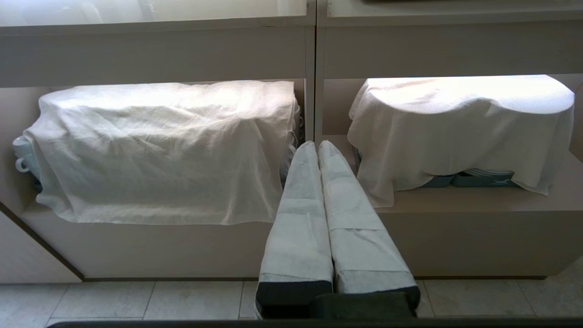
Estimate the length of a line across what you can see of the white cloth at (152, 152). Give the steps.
Actual span ≈ 68.9 cm
Edges: (34, 152), (284, 152)
Span in pixels = 284 − 34 = 250 px
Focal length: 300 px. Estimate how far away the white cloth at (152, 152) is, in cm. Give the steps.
Distance from the camera = focal length × actual span / span in pixels = 300 × 68.9 / 250 = 82.7 cm
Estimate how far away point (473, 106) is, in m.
0.73
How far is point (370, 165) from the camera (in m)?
0.85
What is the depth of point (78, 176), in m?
0.84
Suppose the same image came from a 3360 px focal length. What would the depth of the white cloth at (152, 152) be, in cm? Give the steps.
Distance from the camera = focal length × actual span / span in pixels = 3360 × 68.9 / 250 = 926.0 cm
